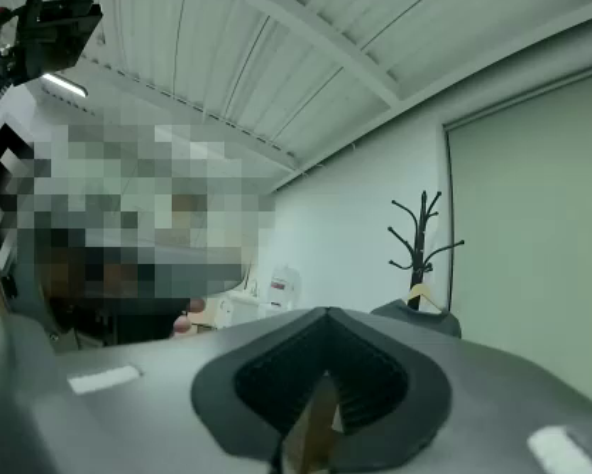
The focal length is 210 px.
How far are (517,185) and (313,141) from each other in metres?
2.435

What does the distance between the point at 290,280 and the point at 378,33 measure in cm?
261.0

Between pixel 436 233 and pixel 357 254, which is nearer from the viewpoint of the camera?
pixel 436 233

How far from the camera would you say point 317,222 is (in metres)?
2.588

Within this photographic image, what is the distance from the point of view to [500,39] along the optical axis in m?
0.661

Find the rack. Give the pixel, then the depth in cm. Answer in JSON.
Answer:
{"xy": [420, 233], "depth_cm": 97.7}

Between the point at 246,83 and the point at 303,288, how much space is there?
2389 millimetres

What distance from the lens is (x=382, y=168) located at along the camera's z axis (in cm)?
178.6

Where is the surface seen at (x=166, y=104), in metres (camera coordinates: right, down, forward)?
(-1.861, -1.730, 2.487)

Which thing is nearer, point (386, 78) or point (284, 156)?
point (386, 78)

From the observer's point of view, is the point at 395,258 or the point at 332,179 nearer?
the point at 395,258

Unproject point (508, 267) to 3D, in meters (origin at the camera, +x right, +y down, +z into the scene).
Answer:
(1.189, 0.225, 0.868)

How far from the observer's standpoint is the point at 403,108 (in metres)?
1.523

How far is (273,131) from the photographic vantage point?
9.104ft

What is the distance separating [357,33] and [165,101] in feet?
8.681

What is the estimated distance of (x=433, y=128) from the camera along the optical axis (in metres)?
1.343

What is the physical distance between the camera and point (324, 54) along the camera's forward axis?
144.7 cm

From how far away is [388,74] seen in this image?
1.423 m
